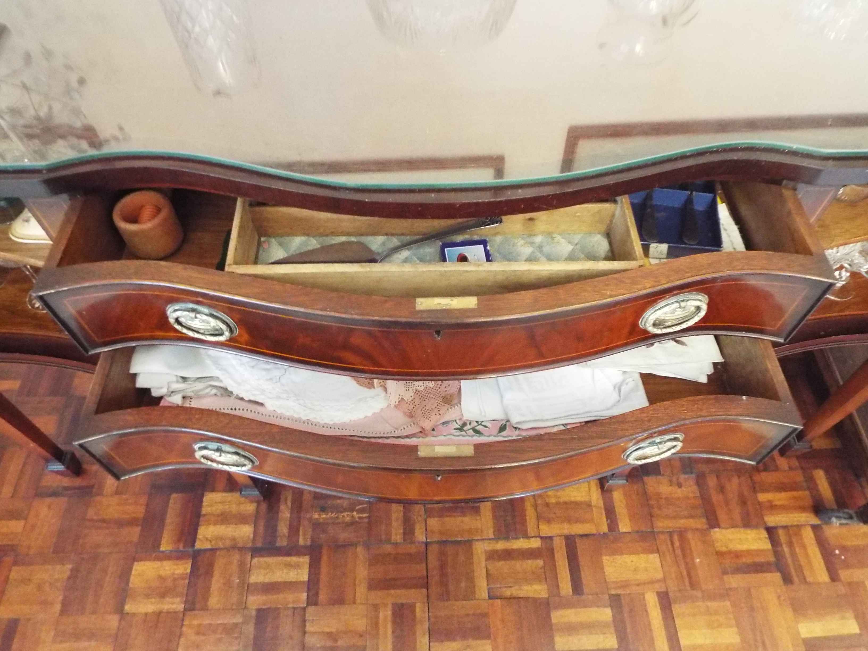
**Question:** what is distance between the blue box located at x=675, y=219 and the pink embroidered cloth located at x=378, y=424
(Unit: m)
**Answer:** 0.359 m

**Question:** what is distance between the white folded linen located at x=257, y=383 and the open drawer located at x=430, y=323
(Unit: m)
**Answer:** 0.261 m

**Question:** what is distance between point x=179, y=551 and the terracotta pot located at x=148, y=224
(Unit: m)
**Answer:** 0.478 m

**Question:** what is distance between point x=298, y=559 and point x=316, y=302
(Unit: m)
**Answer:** 0.497 m

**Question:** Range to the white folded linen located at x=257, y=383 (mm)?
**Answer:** 812 mm

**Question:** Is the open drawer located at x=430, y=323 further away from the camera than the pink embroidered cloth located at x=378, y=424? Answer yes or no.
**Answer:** no

